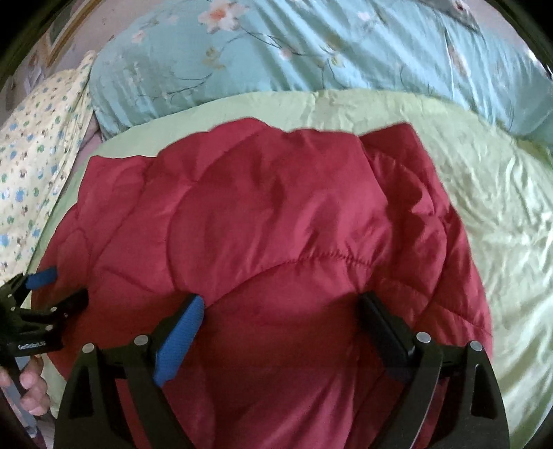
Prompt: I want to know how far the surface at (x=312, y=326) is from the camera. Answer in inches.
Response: It's about 4.0 in away.

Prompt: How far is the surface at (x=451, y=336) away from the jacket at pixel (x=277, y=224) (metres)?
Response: About 0.117 m, straight-line.

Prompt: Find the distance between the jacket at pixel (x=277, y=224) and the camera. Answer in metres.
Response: Looks like 0.118 m.

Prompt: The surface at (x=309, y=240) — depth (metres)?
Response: It's 0.117 m away.

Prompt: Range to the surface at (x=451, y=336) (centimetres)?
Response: It's roughly 7.6 cm from the lens.

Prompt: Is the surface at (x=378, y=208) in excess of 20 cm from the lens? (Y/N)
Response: N

